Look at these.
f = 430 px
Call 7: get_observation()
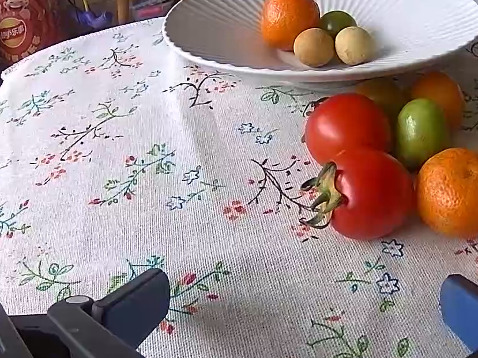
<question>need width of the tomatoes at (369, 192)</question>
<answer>3.7 centimeters</answer>
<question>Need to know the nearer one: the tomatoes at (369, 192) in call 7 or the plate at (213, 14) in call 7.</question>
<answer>The tomatoes</answer>
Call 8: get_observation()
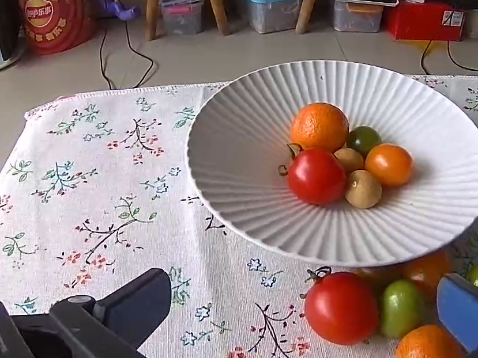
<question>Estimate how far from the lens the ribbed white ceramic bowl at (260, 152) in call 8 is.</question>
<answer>30.0 centimeters</answer>
